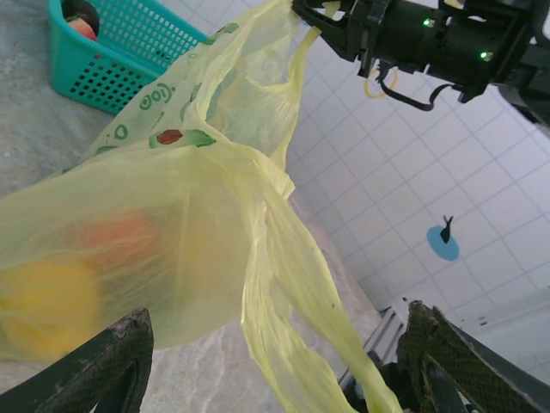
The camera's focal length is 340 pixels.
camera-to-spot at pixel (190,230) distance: 21 cm
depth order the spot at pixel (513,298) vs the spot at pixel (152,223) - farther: the spot at pixel (513,298)
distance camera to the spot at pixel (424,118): 73 cm
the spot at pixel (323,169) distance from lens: 86 cm
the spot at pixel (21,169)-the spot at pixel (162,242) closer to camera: the spot at pixel (162,242)
